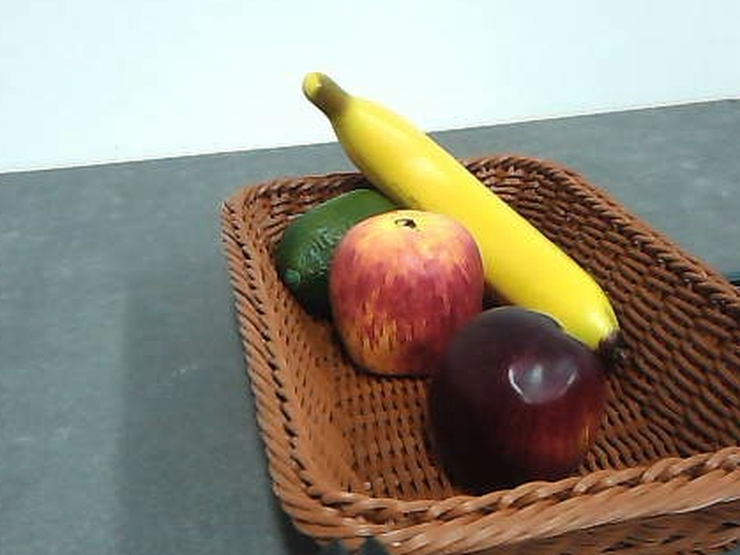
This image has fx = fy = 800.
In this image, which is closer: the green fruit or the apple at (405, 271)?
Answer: apple
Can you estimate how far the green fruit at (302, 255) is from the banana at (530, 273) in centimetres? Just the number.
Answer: 11.0
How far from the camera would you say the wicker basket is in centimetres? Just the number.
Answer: 29.8
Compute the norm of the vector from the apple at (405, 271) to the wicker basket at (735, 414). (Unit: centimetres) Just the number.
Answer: 13.7
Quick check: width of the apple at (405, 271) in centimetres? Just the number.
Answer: 6.7
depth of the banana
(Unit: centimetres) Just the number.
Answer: 37.4
